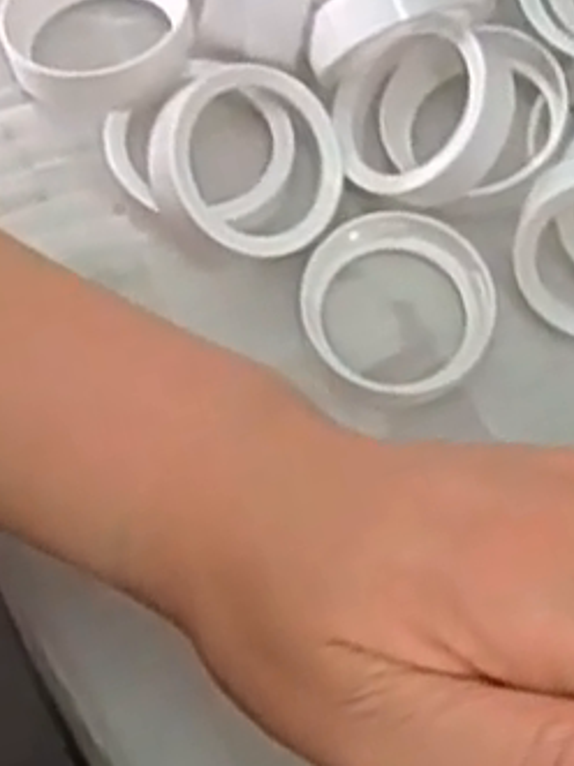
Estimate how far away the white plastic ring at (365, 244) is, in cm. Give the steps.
Edge pixels: (298, 303), (497, 303)
Real size ≈ 5.5 cm
Size in the image = 497 − 298 = 199 px
Focal length ≈ 1400 px
Distance = focal length × real size / size in the image = 1400 × 5.5 / 199 = 38.7 cm
